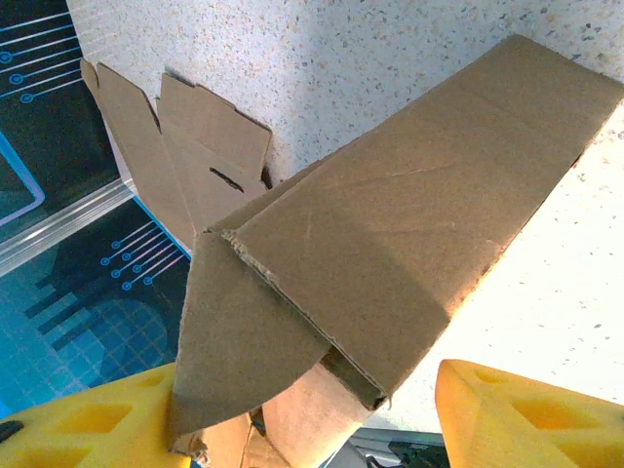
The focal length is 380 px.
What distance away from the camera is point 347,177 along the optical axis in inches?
4.06

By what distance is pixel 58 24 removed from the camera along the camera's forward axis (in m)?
0.513

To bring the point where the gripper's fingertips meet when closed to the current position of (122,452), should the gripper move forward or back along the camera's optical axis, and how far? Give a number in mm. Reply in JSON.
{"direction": "back", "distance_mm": 35}

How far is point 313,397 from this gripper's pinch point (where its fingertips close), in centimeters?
0.4

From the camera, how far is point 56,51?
537mm

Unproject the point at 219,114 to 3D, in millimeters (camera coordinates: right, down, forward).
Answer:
(-88, -116, 357)

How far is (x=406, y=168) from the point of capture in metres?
0.108

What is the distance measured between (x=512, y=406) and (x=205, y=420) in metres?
0.056

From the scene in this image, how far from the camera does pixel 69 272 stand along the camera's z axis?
2.596 ft

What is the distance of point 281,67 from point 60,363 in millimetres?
735

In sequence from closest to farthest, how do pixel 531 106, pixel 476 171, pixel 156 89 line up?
pixel 476 171 < pixel 531 106 < pixel 156 89

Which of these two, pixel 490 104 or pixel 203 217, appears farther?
pixel 203 217

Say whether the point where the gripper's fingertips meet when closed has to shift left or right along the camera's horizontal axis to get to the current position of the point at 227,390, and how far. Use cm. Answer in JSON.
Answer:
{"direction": "left", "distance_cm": 1.8}

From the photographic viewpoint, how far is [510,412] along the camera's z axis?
6.5cm

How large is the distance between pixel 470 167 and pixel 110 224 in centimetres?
89.7

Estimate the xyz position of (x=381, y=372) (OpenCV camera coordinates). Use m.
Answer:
(0.014, 0.027, 0.077)

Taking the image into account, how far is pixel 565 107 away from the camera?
0.135 m

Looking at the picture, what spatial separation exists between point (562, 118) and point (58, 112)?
71.9 cm

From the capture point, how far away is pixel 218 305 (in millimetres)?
83

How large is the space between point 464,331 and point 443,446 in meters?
0.259

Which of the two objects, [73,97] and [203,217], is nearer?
[203,217]

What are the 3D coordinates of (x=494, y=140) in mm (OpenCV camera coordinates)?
(57, -31, 120)

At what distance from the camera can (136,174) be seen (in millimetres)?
691

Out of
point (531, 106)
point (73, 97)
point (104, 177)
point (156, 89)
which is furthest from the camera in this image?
point (104, 177)

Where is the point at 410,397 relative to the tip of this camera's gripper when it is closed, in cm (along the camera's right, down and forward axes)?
(11.7, 15.8, 36.7)

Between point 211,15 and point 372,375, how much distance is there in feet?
1.018

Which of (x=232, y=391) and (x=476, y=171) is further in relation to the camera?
(x=476, y=171)
